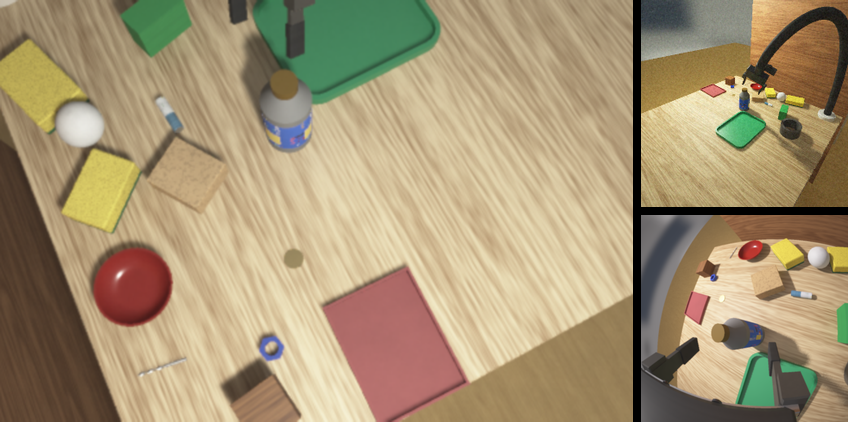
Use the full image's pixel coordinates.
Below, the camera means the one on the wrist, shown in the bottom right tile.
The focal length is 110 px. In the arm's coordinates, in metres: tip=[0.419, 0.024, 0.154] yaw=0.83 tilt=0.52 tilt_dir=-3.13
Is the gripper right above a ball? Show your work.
Ball: at (818, 257)
Going straight down, the gripper lands at: (769, 341)
Gap right in the picture ≈ 0.134 m
Gap up in the picture ≈ 0.182 m
Picture right, in the arm's axes = (cos(yaw), sin(yaw)) = (cos(0.83), sin(0.83)) = (0.675, 0.738)
Picture up, in the arm's axes = (-sin(yaw), cos(yaw)) = (-0.738, 0.675)
Move = gap right * picture right + gap up * picture up = 0.134 * (0.675, 0.738) + 0.182 * (-0.738, 0.675) = (-0.044, 0.222) m
Target = tip + move = (0.419, 0.024) + (-0.044, 0.222) = (0.375, 0.246) m
Distance to move = sqrt((-0.044)^2 + 0.222^2) = 0.226 m
Lined up (within 0.02 m)? 0.226 >= 0.02, so no
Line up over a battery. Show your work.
Battery: at (801, 294)
Going straight down, the gripper lands at: (769, 341)
Gap right in the picture ≈ 0.081 m
Gap up in the picture ≈ 0.108 m
Picture right, in the arm's axes = (cos(yaw), sin(yaw)) = (cos(0.83), sin(0.83)) = (0.675, 0.738)
Picture up, in the arm's axes = (-sin(yaw), cos(yaw)) = (-0.738, 0.675)
Move = gap right * picture right + gap up * picture up = 0.081 * (0.675, 0.738) + 0.108 * (-0.738, 0.675) = (-0.025, 0.133) m
Target = tip + move = (0.419, 0.024) + (-0.025, 0.133) = (0.394, 0.157) m
Distance to move = sqrt((-0.025)^2 + 0.133^2) = 0.135 m
Lined up already (within 0.02 m)? 0.135 >= 0.02, so no
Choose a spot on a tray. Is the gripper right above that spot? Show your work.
Tray: at (762, 383)
Going straight down, the gripper lands at: (769, 341)
Gap right in the picture ≈ -0.015 m
Gap up in the picture ≈ -0.113 m
Picture right, in the arm's axes = (cos(yaw), sin(yaw)) = (cos(0.83), sin(0.83)) = (0.675, 0.738)
Picture up, in the arm's axes = (-sin(yaw), cos(yaw)) = (-0.738, 0.675)
Move = gap right * picture right + gap up * picture up = -0.015 * (0.675, 0.738) + (-0.113) * (-0.738, 0.675) = (0.073, -0.087) m
Target = tip + move = (0.419, 0.024) + (0.073, -0.087) = (0.492, -0.063) m
Distance to move = sqrt(0.073^2 + (-0.087)^2) = 0.114 m
Lined up (within 0.02 m)? 0.114 >= 0.02, so no
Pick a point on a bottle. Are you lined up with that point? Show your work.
Bottle: at (738, 334)
Going straight down, the gripper lands at: (769, 341)
Gap right in the picture ≈ -0.021 m
Gap up in the picture ≈ 0.016 m
Picture right, in the arm's axes = (cos(yaw), sin(yaw)) = (cos(0.83), sin(0.83)) = (0.675, 0.738)
Picture up, in the arm's axes = (-sin(yaw), cos(yaw)) = (-0.738, 0.675)
Move = gap right * picture right + gap up * picture up = -0.021 * (0.675, 0.738) + 0.016 * (-0.738, 0.675) = (-0.026, -0.005) m
Target = tip + move = (0.419, 0.024) + (-0.026, -0.005) = (0.393, 0.019) m
Distance to move = sqrt((-0.026)^2 + (-0.005)^2) = 0.026 m
Lined up (within 0.02 m)? 0.026 >= 0.02, so no
